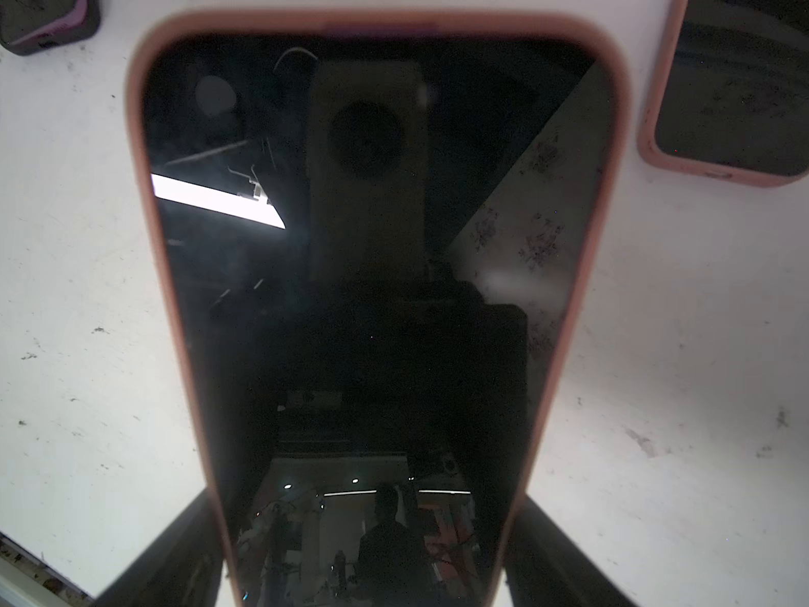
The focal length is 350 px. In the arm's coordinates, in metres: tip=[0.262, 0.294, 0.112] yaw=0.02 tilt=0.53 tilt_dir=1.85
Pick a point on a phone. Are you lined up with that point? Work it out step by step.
Phone: at (743, 95)
Where the gripper would land: (383, 409)
Gap right in the image ≈ 0.174 m
Gap up in the image ≈ 0.151 m
Image right, in the arm's axes = (cos(yaw), sin(yaw)) = (cos(0.02), sin(0.02)) = (1.000, 0.020)
Image up, in the arm's axes = (-sin(yaw), cos(yaw)) = (-0.020, 1.000)
Move = gap right × image right + gap up × image up = 0.174 × (1.000, 0.020) + 0.151 × (-0.020, 1.000) = (0.171, 0.154) m
Goal = tip + move = (0.262, 0.294) + (0.171, 0.154) = (0.433, 0.448) m
Distance to move = √(0.171² + 0.154²) = 0.230 m
Lined up (within 0.02 m)? 0.230 ≥ 0.02, so no
